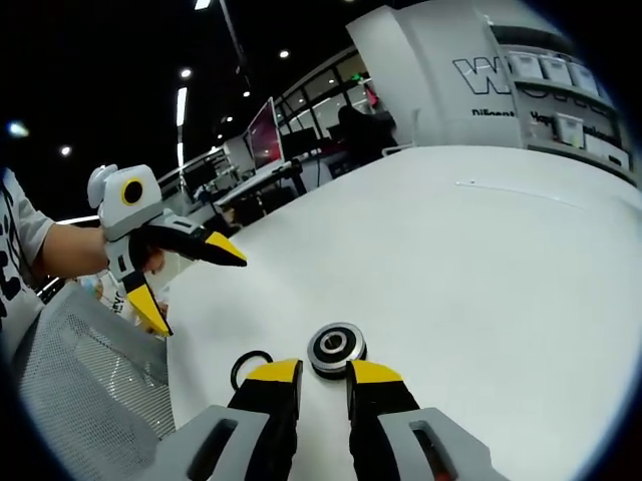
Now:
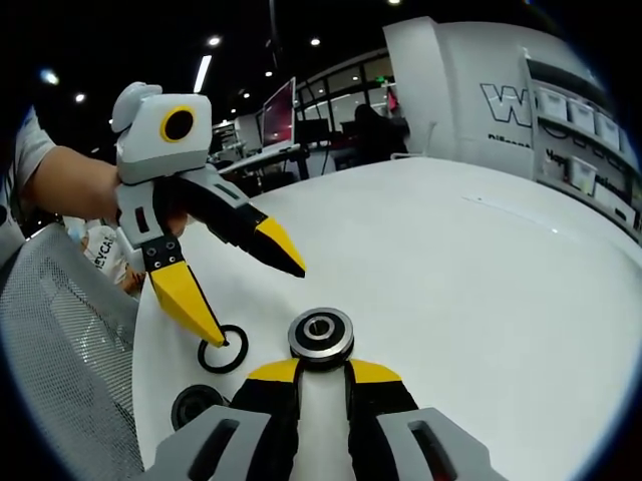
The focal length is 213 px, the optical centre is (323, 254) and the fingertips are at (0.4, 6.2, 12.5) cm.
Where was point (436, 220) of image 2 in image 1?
[433, 215]
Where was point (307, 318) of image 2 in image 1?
[322, 335]
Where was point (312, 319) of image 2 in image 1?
[326, 335]
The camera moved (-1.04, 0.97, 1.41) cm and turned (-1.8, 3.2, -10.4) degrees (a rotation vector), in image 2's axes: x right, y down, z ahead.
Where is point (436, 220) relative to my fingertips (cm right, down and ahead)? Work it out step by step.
In image 1: (433, 215)
Lens distortion: too large to triangulate
Depth by eye ≈ 27.2 cm
Right of the camera ≈ 16.3 cm
Down from the camera ≈ -4.9 cm
From the fingertips = (right, down, depth) - fingertips = (16.3, -4.9, 27.2) - (0.4, 6.2, 12.5) = (15.9, -11.1, 14.7) cm
Between the fingers? no
